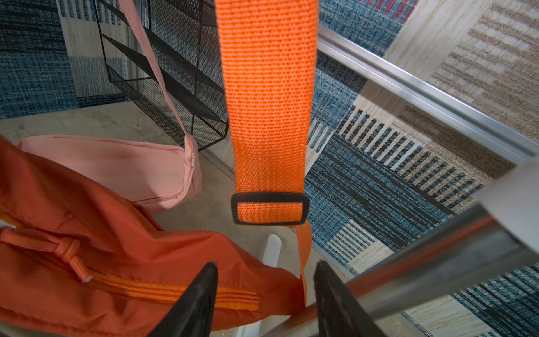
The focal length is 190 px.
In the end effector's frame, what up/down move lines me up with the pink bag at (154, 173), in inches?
1.9 inches down
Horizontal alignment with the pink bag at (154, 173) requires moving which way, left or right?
left
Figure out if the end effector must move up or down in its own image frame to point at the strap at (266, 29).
up
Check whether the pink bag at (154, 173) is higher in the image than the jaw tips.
yes
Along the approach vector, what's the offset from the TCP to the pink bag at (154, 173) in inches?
roughly 7.3 inches
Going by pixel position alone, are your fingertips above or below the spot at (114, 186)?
below
